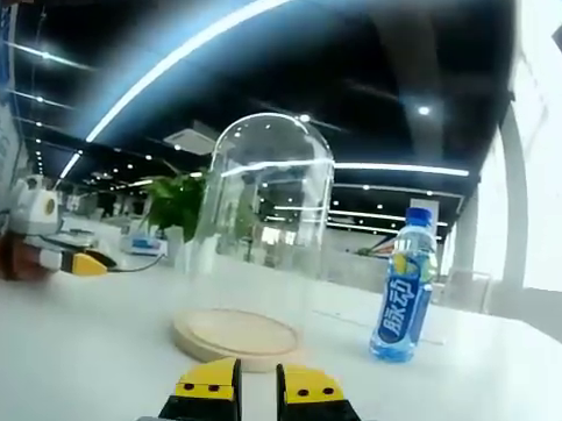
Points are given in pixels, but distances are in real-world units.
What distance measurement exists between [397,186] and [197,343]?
201.52 inches

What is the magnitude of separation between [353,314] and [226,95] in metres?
3.338

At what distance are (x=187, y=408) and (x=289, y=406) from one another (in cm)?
3.4

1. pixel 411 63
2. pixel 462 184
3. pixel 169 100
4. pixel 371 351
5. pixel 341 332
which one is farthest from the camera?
pixel 462 184

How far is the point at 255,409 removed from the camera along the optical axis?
0.135 metres

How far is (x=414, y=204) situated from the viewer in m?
4.722

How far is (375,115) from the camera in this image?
3022 millimetres

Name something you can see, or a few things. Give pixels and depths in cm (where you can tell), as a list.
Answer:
- clear glass dome cover [268, 212]
- potted plant [177, 202]: 64.6 cm
- blue Mizone bottle [404, 293]: 27.1 cm
- white table [52, 375]

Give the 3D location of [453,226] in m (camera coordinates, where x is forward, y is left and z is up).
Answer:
(4.372, -3.726, -0.202)

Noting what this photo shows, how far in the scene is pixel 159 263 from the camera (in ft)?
2.345

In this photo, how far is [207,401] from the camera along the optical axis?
0.061m

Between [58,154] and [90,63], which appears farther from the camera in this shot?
[58,154]

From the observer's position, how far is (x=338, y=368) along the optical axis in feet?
0.753

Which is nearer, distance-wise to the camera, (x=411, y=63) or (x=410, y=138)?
(x=411, y=63)

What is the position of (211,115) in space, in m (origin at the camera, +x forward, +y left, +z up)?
(3.588, 1.061, 1.526)

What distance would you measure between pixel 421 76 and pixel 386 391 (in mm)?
3016

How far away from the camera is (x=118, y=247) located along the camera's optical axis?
83.8cm

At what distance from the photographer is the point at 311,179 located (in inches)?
10.37
